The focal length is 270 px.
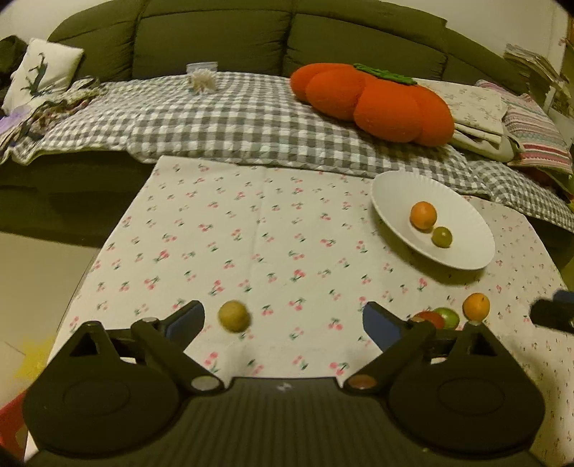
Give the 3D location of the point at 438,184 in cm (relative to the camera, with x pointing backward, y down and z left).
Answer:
(-40.5, -9.9, -27.2)

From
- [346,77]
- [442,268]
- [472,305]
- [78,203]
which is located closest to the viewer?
[472,305]

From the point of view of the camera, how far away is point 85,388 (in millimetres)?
46

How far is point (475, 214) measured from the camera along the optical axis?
36.0cm

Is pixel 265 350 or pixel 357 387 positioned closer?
pixel 357 387

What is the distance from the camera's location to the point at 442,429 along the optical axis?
0.039 m

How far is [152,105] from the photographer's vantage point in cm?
45.0

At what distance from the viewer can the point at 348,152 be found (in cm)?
43.5

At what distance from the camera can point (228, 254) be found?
0.297 metres

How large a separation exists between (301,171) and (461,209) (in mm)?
282

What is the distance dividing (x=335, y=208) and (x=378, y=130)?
0.578 feet

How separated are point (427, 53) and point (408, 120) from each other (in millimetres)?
637

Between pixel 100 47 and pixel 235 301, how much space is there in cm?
112.8

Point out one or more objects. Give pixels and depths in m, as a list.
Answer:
- checked blanket (222,119): 0.424 m
- white plate (395,194): 0.385 m
- yellow-green fruit (234,316): 0.225 m
- pumpkin-shaped orange cushion (373,97): 0.394 m

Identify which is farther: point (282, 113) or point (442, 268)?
point (282, 113)

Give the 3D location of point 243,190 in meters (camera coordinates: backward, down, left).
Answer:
(-0.385, -0.075, 0.059)

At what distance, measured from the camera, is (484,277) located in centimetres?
31.1

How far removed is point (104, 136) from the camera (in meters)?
0.408
